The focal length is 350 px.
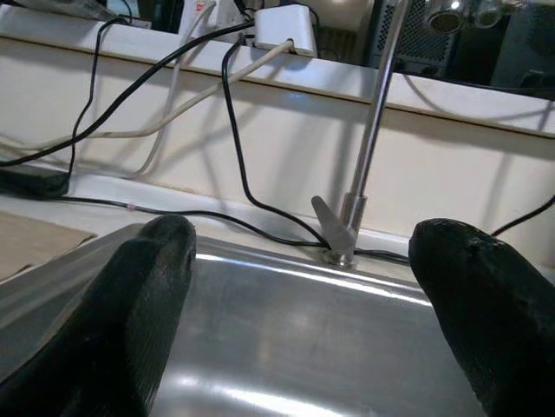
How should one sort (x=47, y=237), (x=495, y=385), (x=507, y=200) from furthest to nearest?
1. (x=507, y=200)
2. (x=47, y=237)
3. (x=495, y=385)

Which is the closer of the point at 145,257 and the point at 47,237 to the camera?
the point at 145,257

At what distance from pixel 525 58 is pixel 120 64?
1.773ft

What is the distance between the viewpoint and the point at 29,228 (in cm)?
38.3

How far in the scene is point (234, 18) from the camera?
0.49m

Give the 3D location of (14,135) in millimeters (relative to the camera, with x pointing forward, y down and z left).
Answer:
(524, -98, 391)

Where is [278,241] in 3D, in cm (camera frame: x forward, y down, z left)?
(49.0, 5.4, -0.2)

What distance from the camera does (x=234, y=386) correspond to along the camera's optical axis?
0.43m

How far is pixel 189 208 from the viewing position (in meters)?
0.52

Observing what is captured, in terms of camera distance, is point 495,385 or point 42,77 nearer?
point 495,385

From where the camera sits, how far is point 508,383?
66 millimetres

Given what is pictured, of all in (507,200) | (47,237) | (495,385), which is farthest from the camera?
(507,200)

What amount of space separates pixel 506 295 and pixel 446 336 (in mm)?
26

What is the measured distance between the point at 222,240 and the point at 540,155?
0.43 m

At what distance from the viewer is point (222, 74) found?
0.38 metres

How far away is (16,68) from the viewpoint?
503 millimetres

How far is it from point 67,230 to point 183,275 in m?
0.38

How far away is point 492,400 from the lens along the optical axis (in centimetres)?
7.0

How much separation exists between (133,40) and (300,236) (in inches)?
13.45

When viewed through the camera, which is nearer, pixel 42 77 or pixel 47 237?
pixel 47 237

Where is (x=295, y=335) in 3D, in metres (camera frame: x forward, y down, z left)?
(0.421, 0.160, -0.022)

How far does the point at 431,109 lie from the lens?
17.06 inches

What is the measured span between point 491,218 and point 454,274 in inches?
18.69
